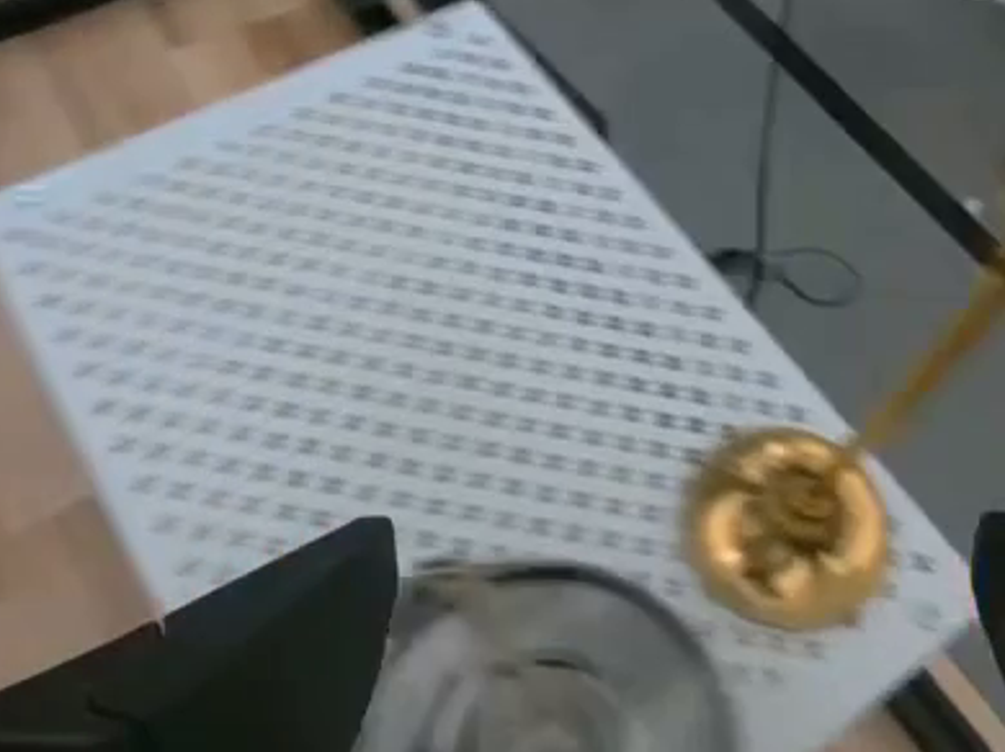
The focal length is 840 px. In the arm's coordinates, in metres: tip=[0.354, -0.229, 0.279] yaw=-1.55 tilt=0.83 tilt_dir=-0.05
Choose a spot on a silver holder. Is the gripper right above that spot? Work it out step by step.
Silver holder: pixel (542, 727)
Going straight down, the gripper lands at: (610, 708)
Offset right in the picture ≈ -0.020 m
Offset up in the picture ≈ -0.006 m
Picture right, in the arm's axes = (cos(yaw), sin(yaw)) = (cos(-1.55), sin(-1.55)) = (0.021, -1.000)
Picture up, in the arm's axes = (-sin(yaw), cos(yaw)) = (1.000, 0.021)
Move = offset right * picture right + offset up * picture up = -0.020 * (0.021, -1.000) + (-0.006) * (1.000, 0.021) = (-0.006, 0.020) m
New position = tip + move = (0.354, -0.229) + (-0.006, 0.020) = (0.348, -0.209) m
Distance to move = sqrt((-0.006)^2 + 0.020^2) = 0.021 m
Lined up (within 0.02 m)? 0.021 >= 0.02, so no
